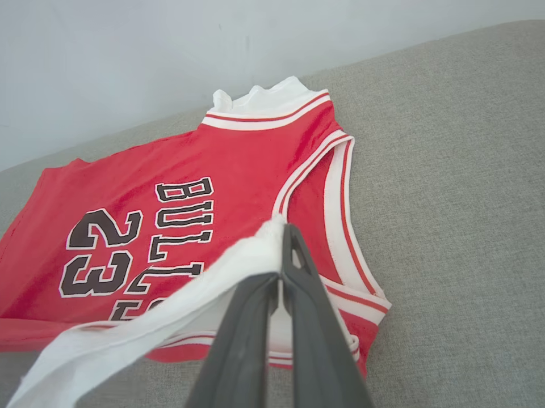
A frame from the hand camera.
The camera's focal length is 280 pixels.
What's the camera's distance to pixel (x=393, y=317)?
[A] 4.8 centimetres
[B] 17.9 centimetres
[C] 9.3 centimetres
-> [B]
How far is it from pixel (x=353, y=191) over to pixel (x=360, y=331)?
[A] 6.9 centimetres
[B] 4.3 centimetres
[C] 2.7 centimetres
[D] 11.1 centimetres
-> [D]
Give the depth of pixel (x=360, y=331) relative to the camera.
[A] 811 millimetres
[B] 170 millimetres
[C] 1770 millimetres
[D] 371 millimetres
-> [B]
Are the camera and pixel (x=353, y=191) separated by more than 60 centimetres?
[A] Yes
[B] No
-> [B]
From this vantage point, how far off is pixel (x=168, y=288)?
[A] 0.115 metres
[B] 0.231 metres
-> [B]
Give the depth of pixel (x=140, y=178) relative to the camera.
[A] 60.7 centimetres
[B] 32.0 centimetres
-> [B]
